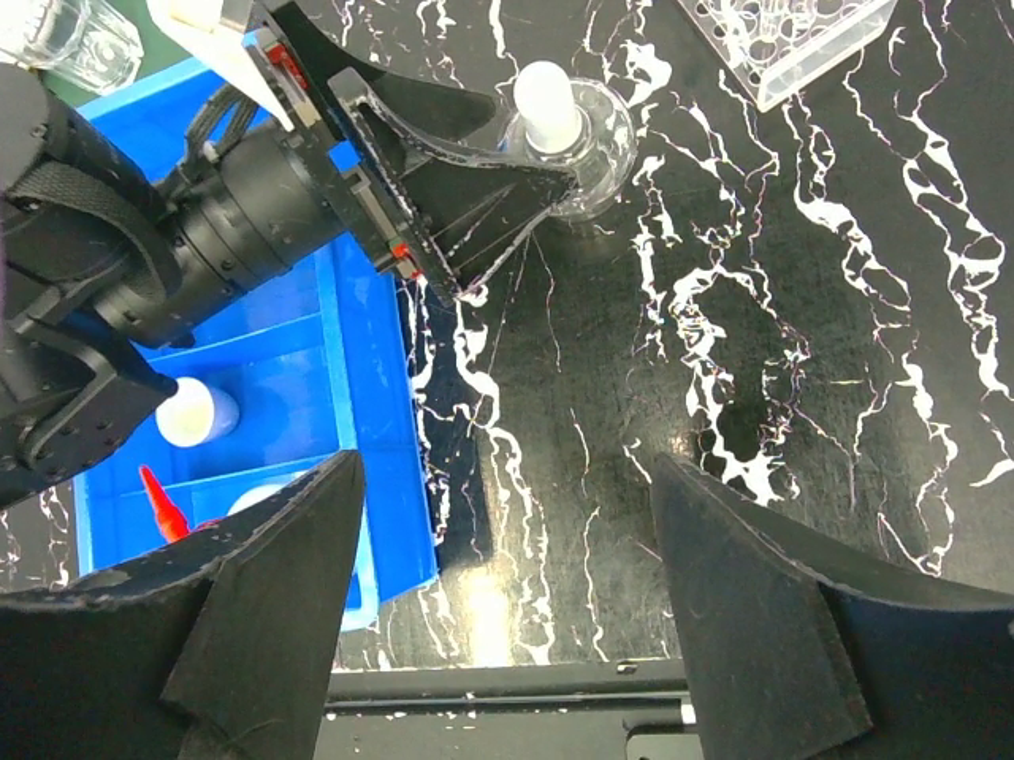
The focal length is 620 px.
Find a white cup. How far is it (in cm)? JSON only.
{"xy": [198, 415], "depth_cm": 40.5}
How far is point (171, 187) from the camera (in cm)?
24.6
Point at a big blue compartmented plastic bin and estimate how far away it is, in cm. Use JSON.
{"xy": [308, 352], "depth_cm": 42.7}
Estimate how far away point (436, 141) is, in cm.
23.5
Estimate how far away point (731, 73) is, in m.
0.365
